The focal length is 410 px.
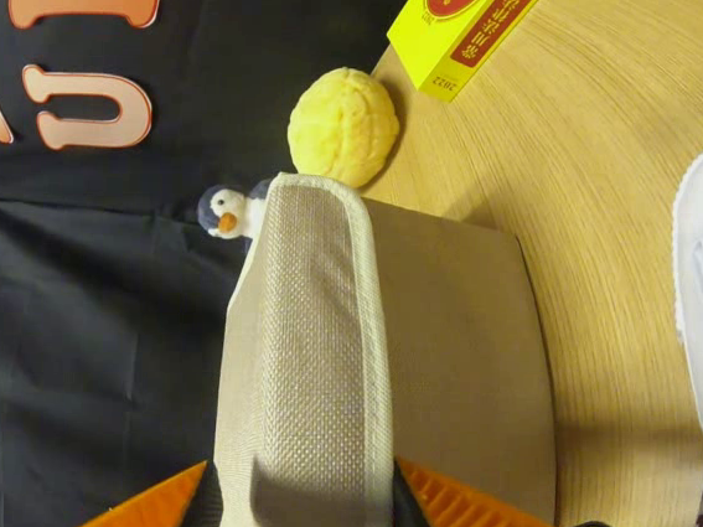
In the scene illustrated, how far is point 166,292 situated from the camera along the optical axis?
1.040 m

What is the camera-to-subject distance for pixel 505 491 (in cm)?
15.7

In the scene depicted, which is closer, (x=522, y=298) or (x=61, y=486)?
(x=522, y=298)

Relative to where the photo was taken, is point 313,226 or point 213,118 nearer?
point 313,226

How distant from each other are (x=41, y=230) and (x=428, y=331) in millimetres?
1243

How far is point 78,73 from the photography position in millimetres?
614

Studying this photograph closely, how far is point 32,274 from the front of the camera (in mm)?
893

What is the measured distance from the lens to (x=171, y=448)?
828 millimetres

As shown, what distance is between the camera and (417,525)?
0.088m

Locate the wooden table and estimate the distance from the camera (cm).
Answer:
(604, 108), 20.1 cm

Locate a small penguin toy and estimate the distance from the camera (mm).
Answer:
(228, 207), 657 mm

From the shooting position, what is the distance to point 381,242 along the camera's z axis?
202 mm

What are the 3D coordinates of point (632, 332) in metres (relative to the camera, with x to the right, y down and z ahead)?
(0.145, 0.035, 0.168)

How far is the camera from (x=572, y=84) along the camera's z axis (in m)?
0.227

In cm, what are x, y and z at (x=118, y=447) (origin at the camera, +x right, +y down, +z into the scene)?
(-55.9, 51.0, 77.8)

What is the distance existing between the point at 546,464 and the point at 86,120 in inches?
41.13

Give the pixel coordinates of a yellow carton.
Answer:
(480, 4)

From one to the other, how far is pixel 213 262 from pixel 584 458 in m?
1.102

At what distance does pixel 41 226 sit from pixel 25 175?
0.192m

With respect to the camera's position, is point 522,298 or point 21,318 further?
point 21,318

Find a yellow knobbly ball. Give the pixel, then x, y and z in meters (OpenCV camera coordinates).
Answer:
(344, 128), at (-0.004, -0.170, 0.426)
